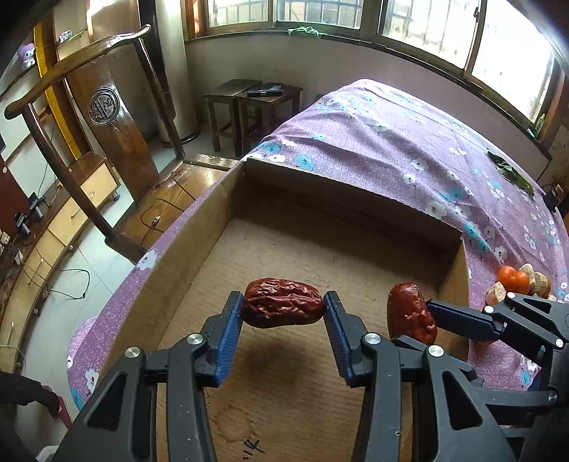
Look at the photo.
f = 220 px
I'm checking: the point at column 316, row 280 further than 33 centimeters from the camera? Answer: No.
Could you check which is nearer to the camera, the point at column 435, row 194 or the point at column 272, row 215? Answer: The point at column 272, row 215.
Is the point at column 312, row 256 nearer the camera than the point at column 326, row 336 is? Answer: No.
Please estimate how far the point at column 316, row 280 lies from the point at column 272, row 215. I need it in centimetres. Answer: 6.8 centimeters.
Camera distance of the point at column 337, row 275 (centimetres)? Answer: 15.9 centimeters.
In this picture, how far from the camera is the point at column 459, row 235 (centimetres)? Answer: 14.3 centimeters.
